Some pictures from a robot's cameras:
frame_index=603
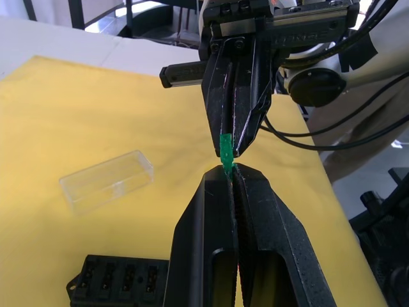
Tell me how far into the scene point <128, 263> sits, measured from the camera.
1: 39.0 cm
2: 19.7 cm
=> 2
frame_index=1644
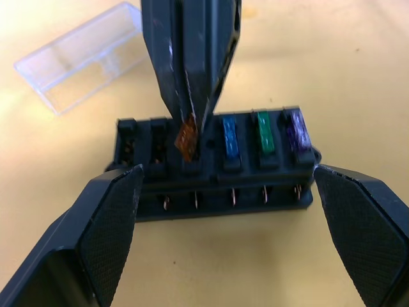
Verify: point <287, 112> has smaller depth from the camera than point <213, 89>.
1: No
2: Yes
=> 1
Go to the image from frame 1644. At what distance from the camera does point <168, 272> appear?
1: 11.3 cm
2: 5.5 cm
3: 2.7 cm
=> 1
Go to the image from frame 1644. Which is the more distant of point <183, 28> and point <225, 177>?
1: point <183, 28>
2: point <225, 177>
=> 2
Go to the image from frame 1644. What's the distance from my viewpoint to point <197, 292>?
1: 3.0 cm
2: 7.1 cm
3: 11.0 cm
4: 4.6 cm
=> 3
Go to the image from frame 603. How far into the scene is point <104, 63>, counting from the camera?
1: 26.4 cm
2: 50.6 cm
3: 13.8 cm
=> 2
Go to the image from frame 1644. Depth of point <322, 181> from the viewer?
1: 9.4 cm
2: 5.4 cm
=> 1
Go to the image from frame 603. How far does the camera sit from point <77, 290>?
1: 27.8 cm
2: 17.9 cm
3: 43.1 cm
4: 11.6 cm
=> 2
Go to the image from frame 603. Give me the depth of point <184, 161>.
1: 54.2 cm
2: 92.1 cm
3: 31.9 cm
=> 3
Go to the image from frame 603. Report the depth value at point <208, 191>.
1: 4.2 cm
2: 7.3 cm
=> 2
